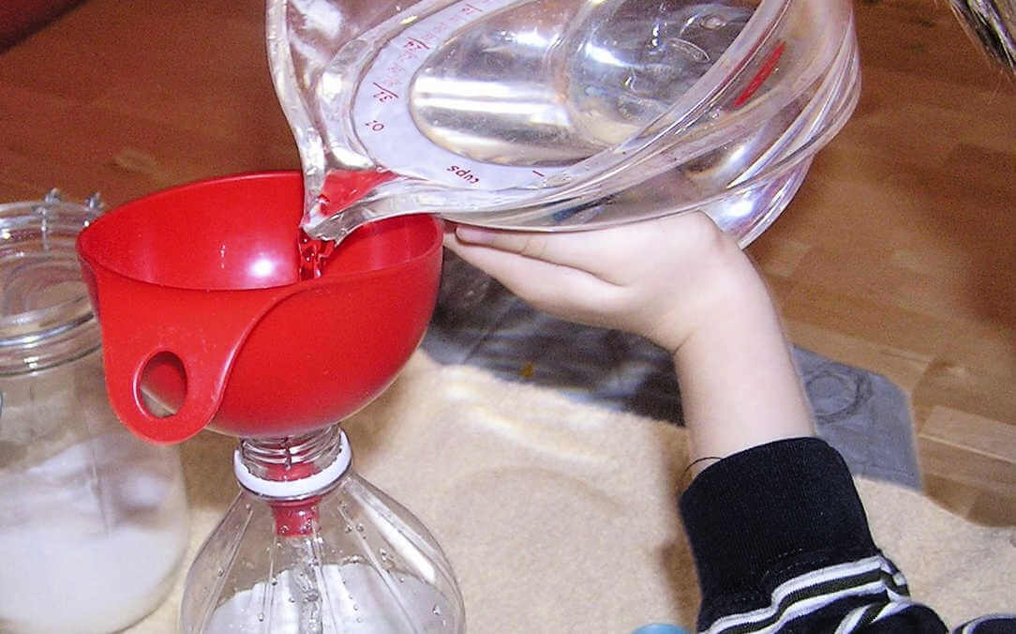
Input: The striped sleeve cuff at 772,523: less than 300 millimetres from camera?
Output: No
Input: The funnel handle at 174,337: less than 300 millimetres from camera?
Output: No
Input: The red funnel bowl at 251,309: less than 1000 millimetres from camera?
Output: Yes
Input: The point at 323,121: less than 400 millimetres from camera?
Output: No
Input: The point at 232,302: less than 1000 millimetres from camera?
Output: Yes
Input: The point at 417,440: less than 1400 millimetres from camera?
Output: Yes
